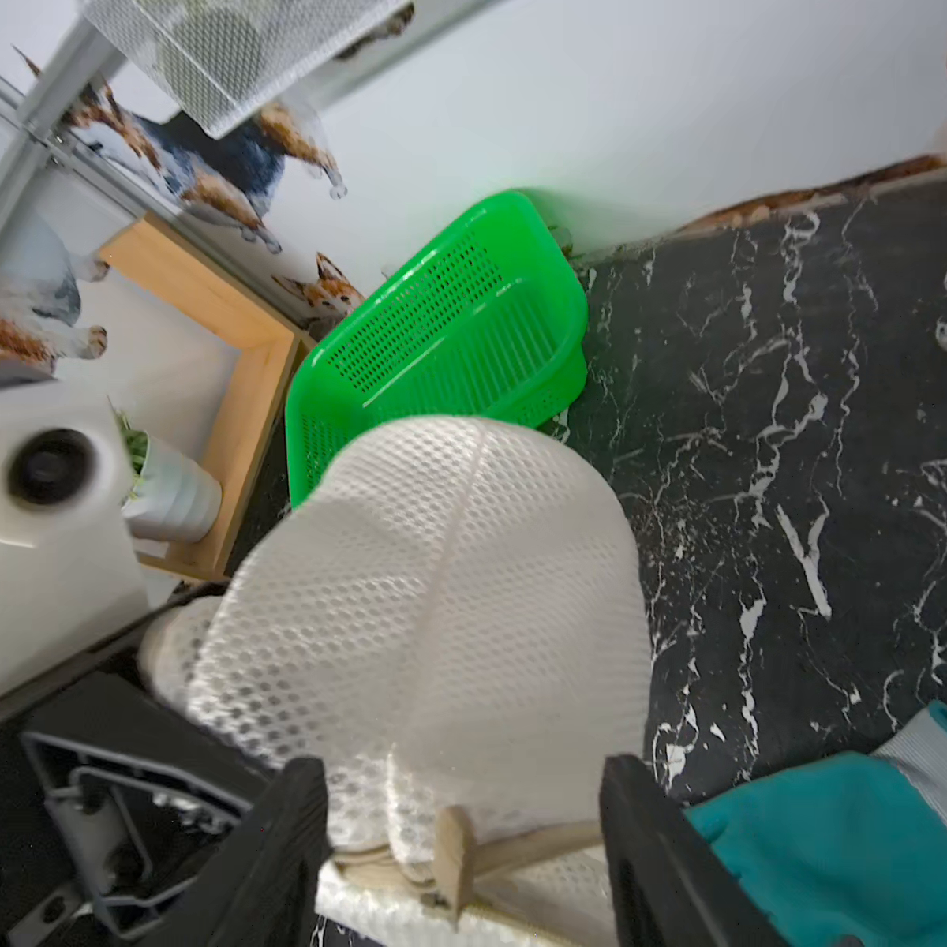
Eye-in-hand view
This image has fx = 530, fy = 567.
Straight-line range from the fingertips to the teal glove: 345 mm.
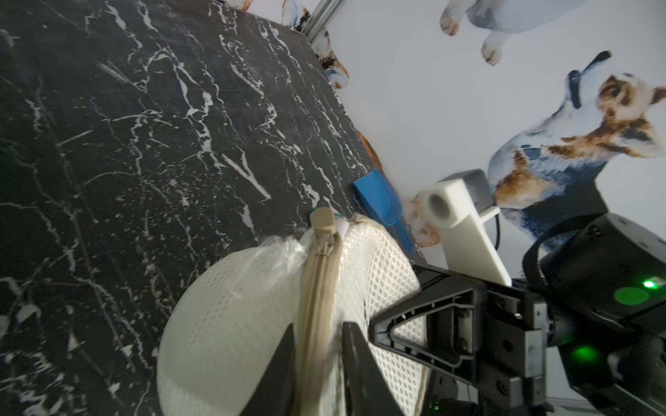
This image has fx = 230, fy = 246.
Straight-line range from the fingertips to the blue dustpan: 447 mm.
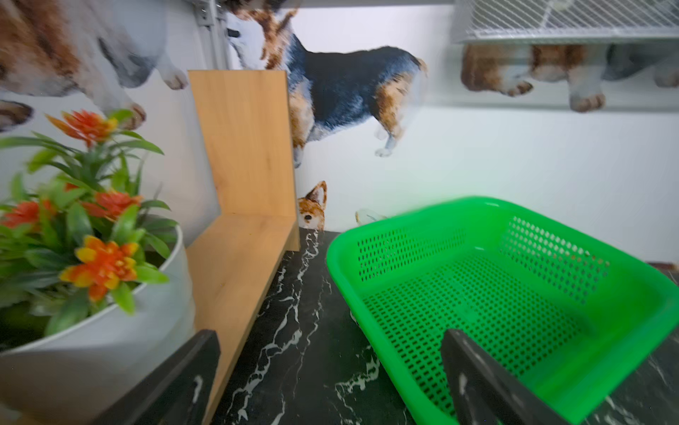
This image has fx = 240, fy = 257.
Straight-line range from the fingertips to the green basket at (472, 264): 432 mm.
